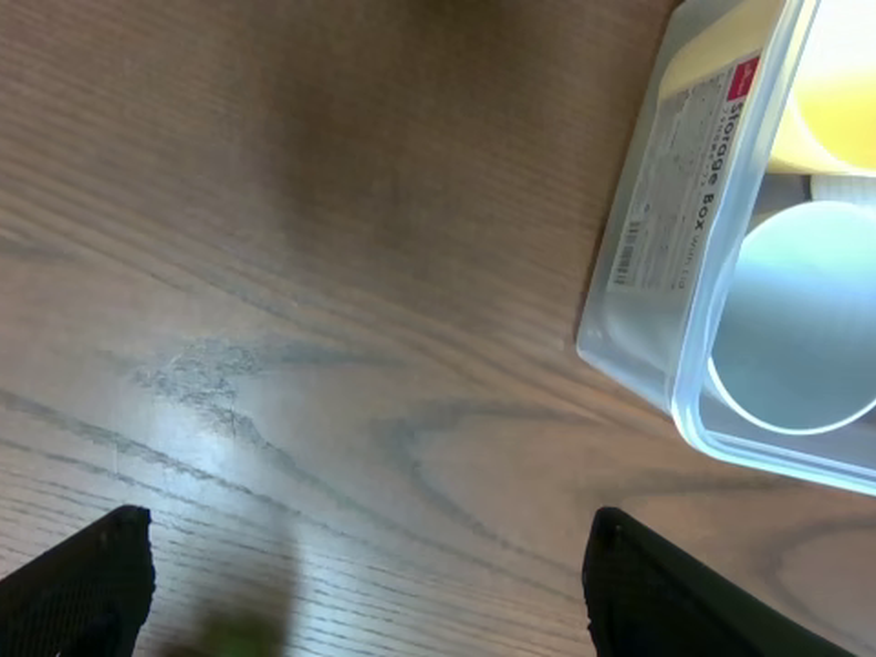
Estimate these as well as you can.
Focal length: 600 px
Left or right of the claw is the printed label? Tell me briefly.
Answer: Confirmed: right.
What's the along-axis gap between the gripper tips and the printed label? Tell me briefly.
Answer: Estimated 13.0 cm.
